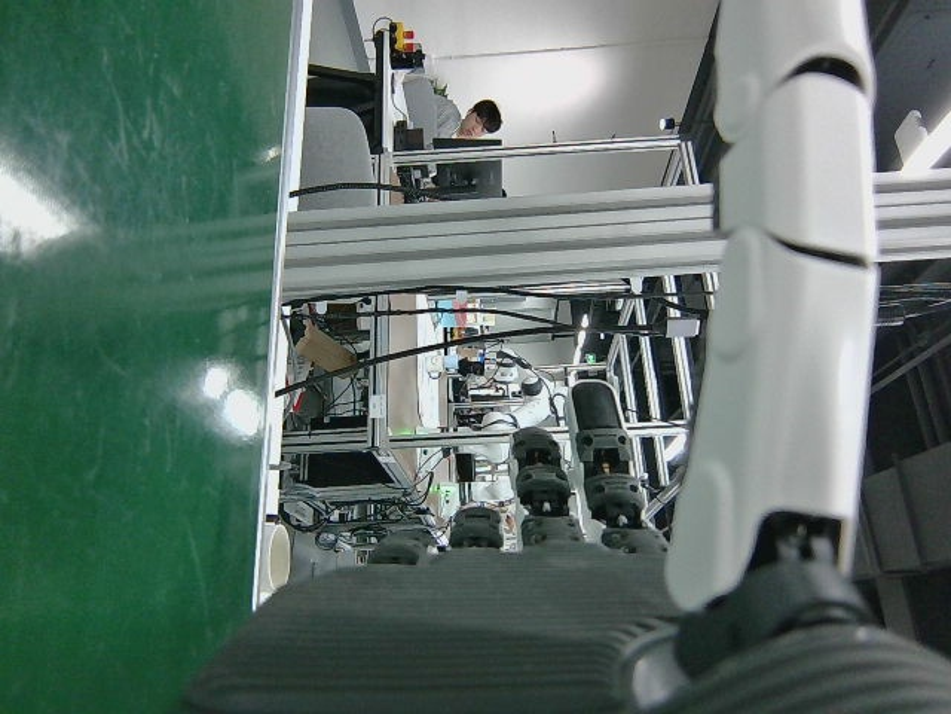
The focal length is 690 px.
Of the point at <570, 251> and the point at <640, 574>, the point at <640, 574> is lower.
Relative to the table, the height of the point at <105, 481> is zero centimetres.
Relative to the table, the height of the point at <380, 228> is three centimetres.
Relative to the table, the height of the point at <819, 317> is fourteen centimetres.
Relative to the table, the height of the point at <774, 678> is thirteen centimetres.
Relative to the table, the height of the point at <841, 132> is fourteen centimetres.
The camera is eleven centimetres above the table.
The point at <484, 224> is eleven centimetres above the table.
